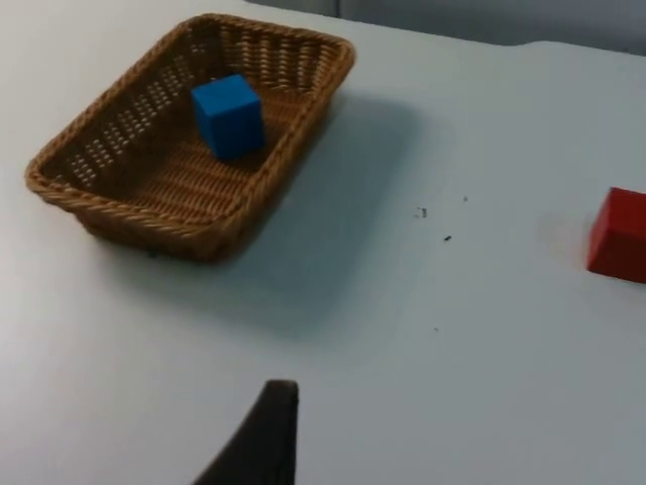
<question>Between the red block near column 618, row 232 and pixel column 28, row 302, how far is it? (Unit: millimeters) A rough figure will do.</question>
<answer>451</answer>
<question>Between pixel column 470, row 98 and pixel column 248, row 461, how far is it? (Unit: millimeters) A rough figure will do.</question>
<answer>619</answer>
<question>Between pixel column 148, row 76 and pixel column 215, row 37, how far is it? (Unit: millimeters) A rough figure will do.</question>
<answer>100</answer>
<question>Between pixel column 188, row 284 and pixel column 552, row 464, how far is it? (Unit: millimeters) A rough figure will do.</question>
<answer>294</answer>
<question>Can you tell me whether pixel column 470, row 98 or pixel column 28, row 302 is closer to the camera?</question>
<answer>pixel column 28, row 302</answer>
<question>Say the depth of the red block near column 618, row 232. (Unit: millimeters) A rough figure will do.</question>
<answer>455</answer>
